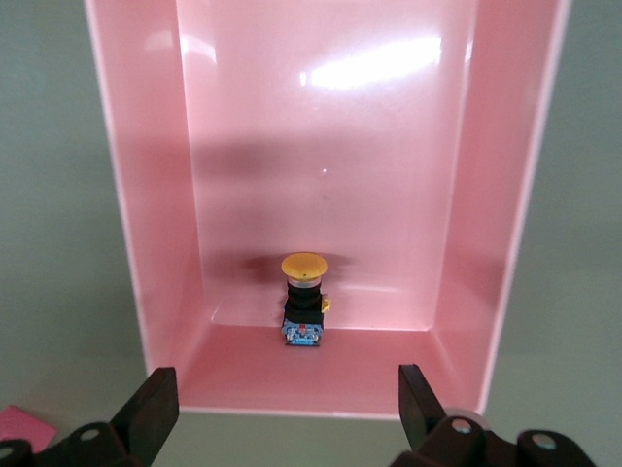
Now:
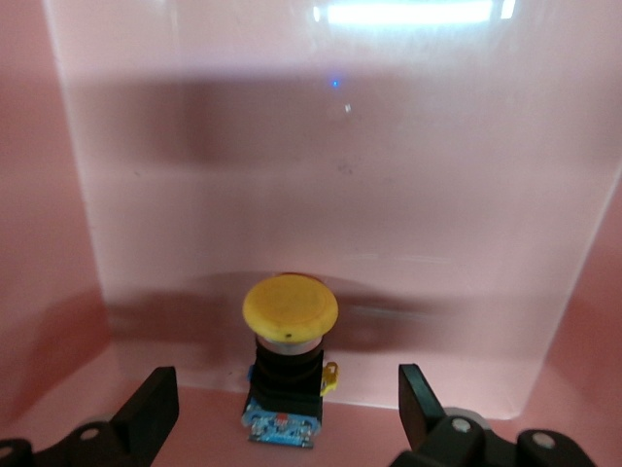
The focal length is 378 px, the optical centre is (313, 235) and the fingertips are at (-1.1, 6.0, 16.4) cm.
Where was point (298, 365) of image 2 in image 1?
[310, 295]
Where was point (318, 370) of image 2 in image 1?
[320, 298]
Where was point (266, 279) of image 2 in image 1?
[290, 255]
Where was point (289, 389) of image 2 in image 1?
[305, 309]
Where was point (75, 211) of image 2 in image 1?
[191, 216]
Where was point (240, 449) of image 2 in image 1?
[281, 350]
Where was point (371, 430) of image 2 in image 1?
[351, 339]
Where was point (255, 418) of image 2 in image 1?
[288, 329]
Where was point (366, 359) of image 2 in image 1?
[345, 298]
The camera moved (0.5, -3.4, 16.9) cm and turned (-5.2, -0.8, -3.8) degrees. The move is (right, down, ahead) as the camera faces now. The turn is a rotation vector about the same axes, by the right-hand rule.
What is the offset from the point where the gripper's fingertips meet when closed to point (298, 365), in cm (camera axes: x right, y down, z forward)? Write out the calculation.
Same point in image 1: (310, 295)
Lens distortion: small
Without the rotation = (310, 295) rotated by (5.2, 0.8, 3.8) degrees = (312, 260)
Parallax in y = 260 − 365 = -105 px
Pixels from centre = 260 − 235 = 25 px
Depth = (focal length × move down − pixels from centre × move ahead) ÷ parallax = (378 × (-3.4) − 25 × 16.9) ÷ (-105) = (-1285.2 − 422.5) ÷ (-105) = -1707.7 ÷ (-105) = 16.3 cm
Right of the camera = (x − centre x) × depth ÷ focal length = (298 − 313) × 16.3 ÷ 378 = -0.6 cm
Down from the camera = (y − centre y) × depth ÷ focal length = (365 − 235) × 16.3 ÷ 378 = 5.6 cm
From the fingertips = (right, down, depth) − fingertips = (-0.6, 5.6, 16.3) − (-1.1, 6.0, 16.4) = (0.5, -0.4, -0.1) cm
Would the fingertips close on that exact spot? yes
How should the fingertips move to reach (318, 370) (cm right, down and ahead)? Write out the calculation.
Same point in image 1: (320, 298)
Lens distortion: small
Without the rotation = (320, 298) rotated by (5.2, 0.8, 3.8) degrees = (322, 264)
Parallax in y = 264 − 370 = -106 px
Pixels from centre = 264 − 235 = 29 px
Depth = (focal length × move down − pixels from centre × move ahead) ÷ parallax = (378 × (-3.4) − 29 × 16.9) ÷ (-106) = (-1285.2 − 490.1) ÷ (-106) = -1775.3 ÷ (-106) = 16.7 cm
Right of the camera = (x − centre x) × depth ÷ focal length = (318 − 313) × 16.7 ÷ 378 = 0.2 cm
Down from the camera = (y − centre y) × depth ÷ focal length = (370 − 235) × 16.7 ÷ 378 = 6.0 cm
From the fingertips = (right, down, depth) − fingertips = (0.2, 6.0, 16.7) − (-1.1, 6.0, 16.4) = (1.3, 0.0, 0.3) cm
Would the fingertips close on that exact spot? yes
